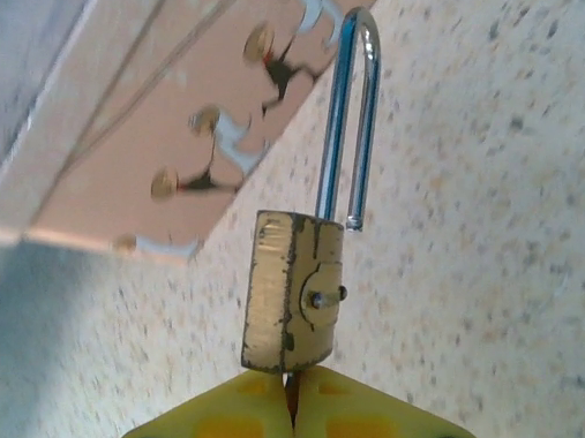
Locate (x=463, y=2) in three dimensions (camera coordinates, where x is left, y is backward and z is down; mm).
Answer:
(-55, -145, -70)

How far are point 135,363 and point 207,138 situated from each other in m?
0.114

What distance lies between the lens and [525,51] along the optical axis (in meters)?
0.130

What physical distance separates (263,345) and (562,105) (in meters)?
0.104

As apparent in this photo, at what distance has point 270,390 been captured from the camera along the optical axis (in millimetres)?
79

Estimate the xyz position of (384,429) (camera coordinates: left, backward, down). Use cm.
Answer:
(-1.5, -7.1, 3.3)

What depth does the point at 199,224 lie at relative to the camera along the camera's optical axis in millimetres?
186

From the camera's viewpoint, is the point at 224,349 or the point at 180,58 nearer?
the point at 180,58

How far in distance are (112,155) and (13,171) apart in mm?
28

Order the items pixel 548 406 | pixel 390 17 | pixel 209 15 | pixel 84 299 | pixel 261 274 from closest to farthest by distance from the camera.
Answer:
pixel 261 274, pixel 548 406, pixel 209 15, pixel 390 17, pixel 84 299

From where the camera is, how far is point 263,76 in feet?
0.518

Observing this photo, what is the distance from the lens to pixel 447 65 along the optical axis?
0.144 meters

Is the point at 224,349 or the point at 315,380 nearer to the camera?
the point at 315,380

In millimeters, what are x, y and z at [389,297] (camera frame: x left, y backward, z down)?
(-30, -139, 24)

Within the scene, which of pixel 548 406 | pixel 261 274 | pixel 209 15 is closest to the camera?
pixel 261 274

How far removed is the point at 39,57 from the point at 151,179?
50mm

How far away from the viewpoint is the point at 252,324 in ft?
0.245

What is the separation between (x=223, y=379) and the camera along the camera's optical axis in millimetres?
173

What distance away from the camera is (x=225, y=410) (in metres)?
0.072

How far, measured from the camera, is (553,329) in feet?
0.364

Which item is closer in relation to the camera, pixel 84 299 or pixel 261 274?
pixel 261 274

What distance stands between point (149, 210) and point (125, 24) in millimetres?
68

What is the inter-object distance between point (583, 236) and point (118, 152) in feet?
0.441
